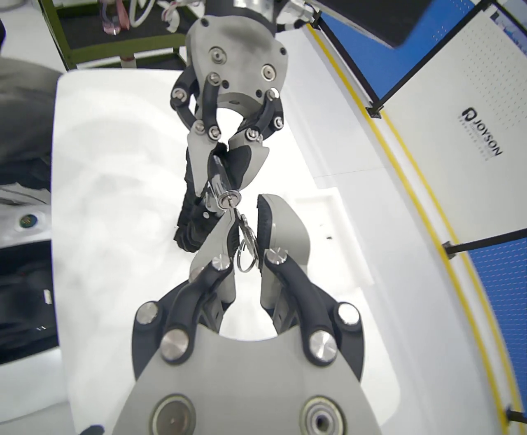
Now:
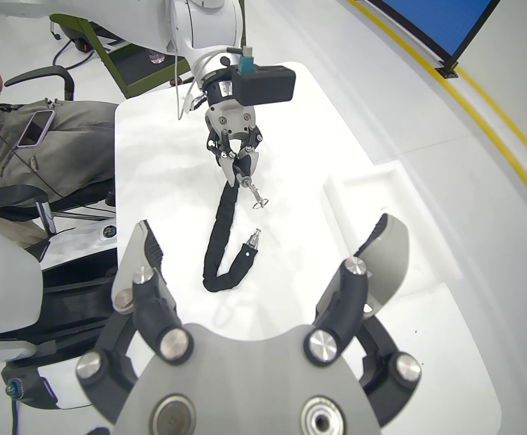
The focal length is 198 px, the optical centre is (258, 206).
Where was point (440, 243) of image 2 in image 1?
[359, 256]
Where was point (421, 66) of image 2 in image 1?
[355, 103]
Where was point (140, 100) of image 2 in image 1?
[90, 76]
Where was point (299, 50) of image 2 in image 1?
hidden
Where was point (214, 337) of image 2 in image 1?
on the gripper
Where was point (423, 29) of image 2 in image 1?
[363, 71]
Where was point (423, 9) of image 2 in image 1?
[366, 55]
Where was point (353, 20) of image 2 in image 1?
[309, 46]
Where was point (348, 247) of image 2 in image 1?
hidden
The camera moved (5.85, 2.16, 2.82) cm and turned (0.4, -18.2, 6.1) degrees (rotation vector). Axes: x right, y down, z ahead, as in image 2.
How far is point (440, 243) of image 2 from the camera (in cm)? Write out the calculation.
Match in image 1: (359, 256)
Lens distortion: too large to triangulate
Depth by eye ≈ 33.6 cm
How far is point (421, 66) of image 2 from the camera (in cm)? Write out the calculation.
Match in image 1: (355, 103)
Lens distortion: too large to triangulate
Depth by eye ≈ 159.8 cm
